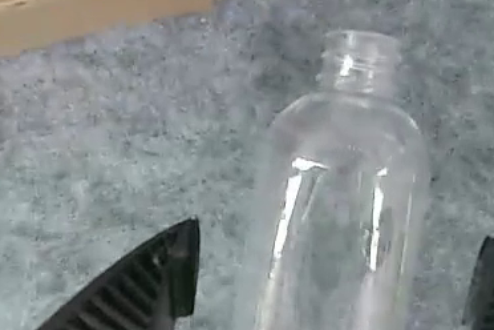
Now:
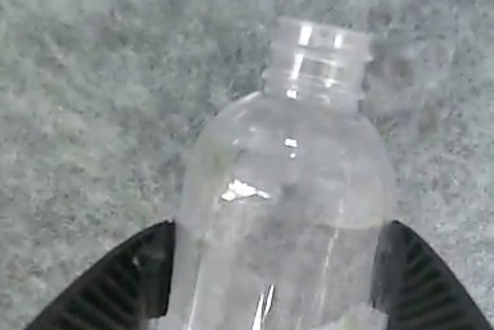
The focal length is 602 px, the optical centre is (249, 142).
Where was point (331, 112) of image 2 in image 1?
moved
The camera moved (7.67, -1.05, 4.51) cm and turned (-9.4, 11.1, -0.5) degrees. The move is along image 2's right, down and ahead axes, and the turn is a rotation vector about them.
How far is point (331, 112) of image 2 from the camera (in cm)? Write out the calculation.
Match in image 1: it moved, so can't triangulate
Estimated depth ≈ 13.6 cm
